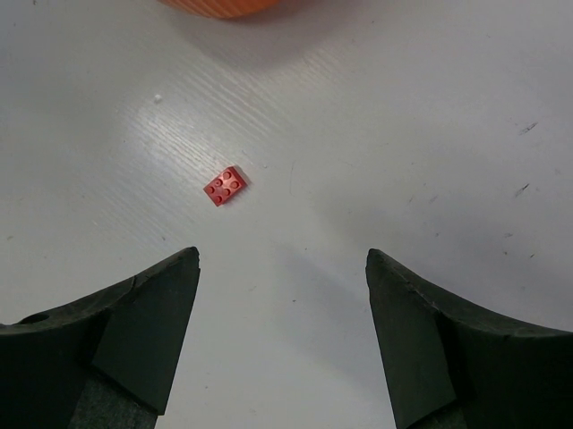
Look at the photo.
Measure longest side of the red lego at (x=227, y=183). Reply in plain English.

The maximum extent of the red lego at (x=227, y=183) is roughly 26 millimeters.

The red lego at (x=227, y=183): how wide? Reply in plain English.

The red lego at (x=227, y=183) is approximately 17 millimeters in width.

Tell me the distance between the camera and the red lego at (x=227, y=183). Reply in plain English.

In camera coordinates, the red lego at (x=227, y=183) has a depth of 235 millimeters.

